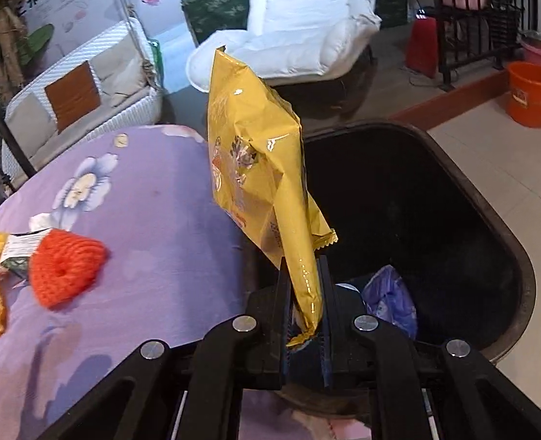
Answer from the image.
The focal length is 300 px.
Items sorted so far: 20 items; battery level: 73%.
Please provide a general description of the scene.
A dark gripper holds a crumpled yellow piece above a large black container that has a few items inside. To the left is a purple surface with several crumpled items on it, and seating is visible in the background.
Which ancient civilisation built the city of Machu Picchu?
The Inca civilisation.
what is distance between the point at (103, 36) and the yellow snack wrapper @ (259, 164)
Answer in centimeters. Round it.
Approx. 198 centimetres.
Please tell me the depth of the point at (70, 276) as seen from the camera. Answer in centimeters. Round it.
Approx. 20 centimetres.
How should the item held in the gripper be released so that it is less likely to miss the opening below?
Centre it over the opening first.
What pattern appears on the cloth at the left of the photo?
The cloth bears a pattern of pale flowers.
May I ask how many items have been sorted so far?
So far, 20 items have been sorted.
